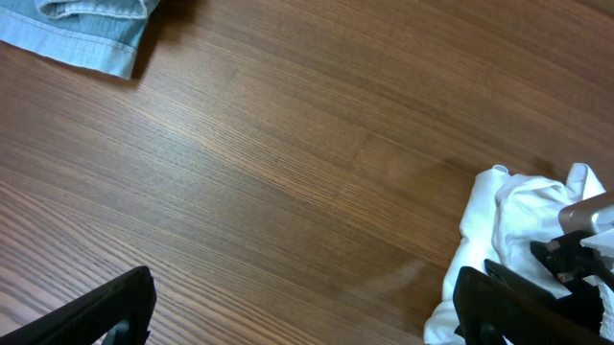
I'm wondering how far the spot at (41, 63) is from the spot at (313, 105). Give it in cm. A rough figure will do.
30

Which one is closer up, the spot at (41, 63) or the spot at (106, 314)?
spot at (106, 314)

What depth does the camera see the spot at (187, 102) at? Give it in cm. A rough figure will do.
35

How far off is the spot at (41, 56) from whoever took this picture? Give it in cm. A rough figure will do.
34

Distance of the spot at (419, 252) relative to the spot at (106, 314)? Give it in cm. A rough figure will do.
32

Let me know the depth of the spot at (313, 105). Give it in cm. A rough figure will do.
36

